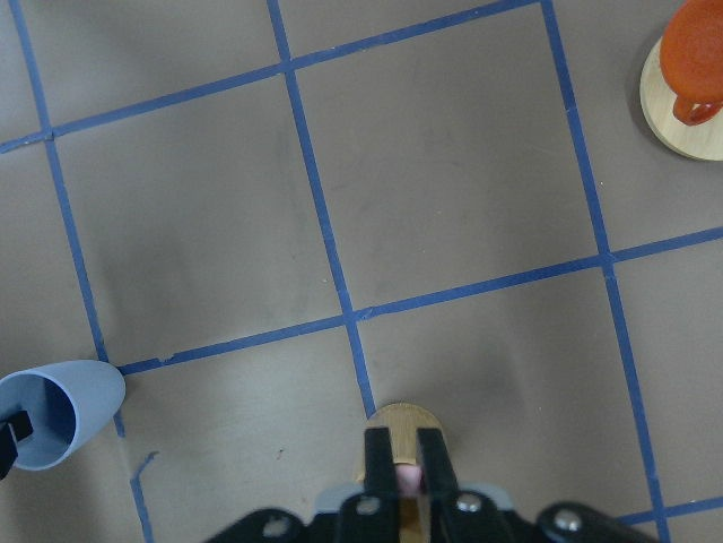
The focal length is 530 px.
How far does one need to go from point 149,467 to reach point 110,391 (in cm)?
9.2

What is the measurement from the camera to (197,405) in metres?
0.509

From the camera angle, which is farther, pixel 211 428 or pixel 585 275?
pixel 211 428

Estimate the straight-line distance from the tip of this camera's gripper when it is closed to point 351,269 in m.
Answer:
0.335

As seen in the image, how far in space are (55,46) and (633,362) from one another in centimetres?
61.5

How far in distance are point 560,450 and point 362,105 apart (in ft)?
1.197

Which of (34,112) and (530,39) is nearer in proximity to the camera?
(530,39)

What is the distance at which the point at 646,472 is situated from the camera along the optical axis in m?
0.477

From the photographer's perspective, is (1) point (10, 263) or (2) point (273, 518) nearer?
(2) point (273, 518)

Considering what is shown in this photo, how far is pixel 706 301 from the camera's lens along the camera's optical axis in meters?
0.465

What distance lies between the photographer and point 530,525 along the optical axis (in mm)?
113

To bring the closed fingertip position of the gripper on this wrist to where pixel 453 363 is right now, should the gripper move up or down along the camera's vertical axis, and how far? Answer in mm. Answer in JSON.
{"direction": "down", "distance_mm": 27}

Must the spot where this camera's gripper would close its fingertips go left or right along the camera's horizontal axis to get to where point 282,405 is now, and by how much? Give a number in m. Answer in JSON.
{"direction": "left", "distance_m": 0.089}

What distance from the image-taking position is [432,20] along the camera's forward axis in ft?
1.545

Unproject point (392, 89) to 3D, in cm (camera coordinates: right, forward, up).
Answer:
(2.6, 47.7, 16.5)

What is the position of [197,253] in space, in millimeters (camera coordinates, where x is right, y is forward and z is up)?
(-159, 500, 17)

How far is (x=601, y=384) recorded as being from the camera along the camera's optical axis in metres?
0.476

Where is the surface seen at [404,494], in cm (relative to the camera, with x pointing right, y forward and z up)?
(1.1, 14.7, -6.3)

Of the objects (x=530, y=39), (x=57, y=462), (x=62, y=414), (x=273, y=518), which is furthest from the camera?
(x=62, y=414)

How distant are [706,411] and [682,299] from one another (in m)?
0.104

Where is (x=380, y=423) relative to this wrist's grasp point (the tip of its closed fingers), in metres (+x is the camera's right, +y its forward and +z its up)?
(0.002, 0.293, -0.073)

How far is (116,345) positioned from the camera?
0.513m

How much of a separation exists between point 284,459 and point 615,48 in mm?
481

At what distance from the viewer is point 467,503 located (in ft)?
0.369

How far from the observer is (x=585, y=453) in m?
0.481

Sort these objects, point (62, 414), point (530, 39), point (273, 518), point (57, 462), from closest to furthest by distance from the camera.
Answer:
point (273, 518) < point (57, 462) < point (530, 39) < point (62, 414)

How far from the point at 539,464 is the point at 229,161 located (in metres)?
0.402
